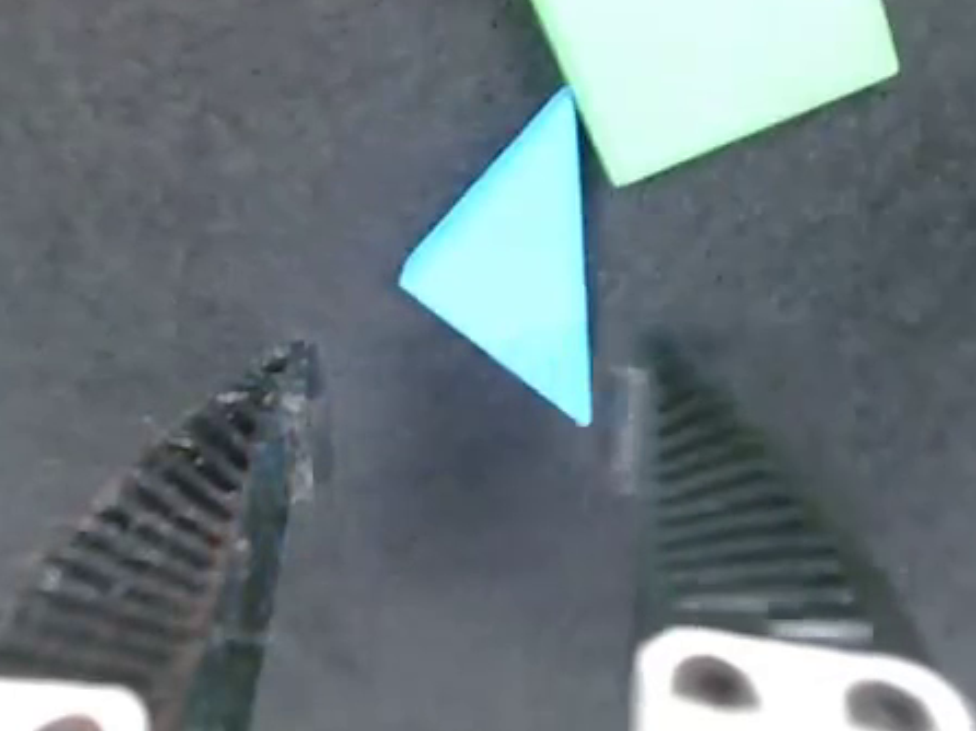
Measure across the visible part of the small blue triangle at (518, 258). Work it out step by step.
True size ≈ 2.4 cm
Opposite edges: (404, 265), (584, 255)
Apparent size = √((584 - 404)² + (265 - 255)²) = 180 px
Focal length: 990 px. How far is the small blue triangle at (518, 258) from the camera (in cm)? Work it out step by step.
Depth = focal length · true size / apparent size = 990 · 2.4 / 180 = 13.2 cm
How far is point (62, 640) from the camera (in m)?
0.08
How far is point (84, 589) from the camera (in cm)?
8.8
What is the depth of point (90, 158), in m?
0.13
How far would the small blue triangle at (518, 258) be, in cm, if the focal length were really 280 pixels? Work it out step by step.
Depth = focal length · true size / apparent size = 280 · 2.4 / 180 = 3.7 cm
